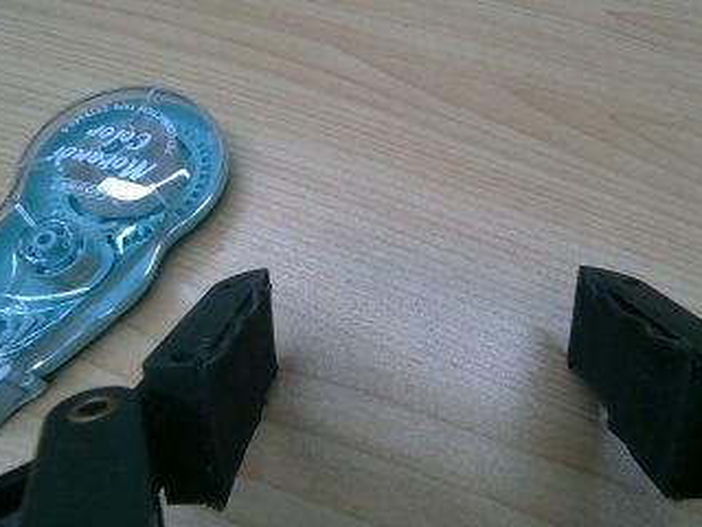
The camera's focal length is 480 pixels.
Prompt: Nearer to camera: pixel 334,242, or pixel 700,31?
[1] pixel 334,242
[2] pixel 700,31
Response: [1]

Prompt: Tell me if pixel 542,501 is farther away than the dispenser at 93,231.
[1] No
[2] Yes
Response: [1]

Prompt: From this vantage point, how far off is pixel 209,473?
[1] 6.6 cm
[2] 2.7 cm
[3] 4.2 cm
Response: [1]

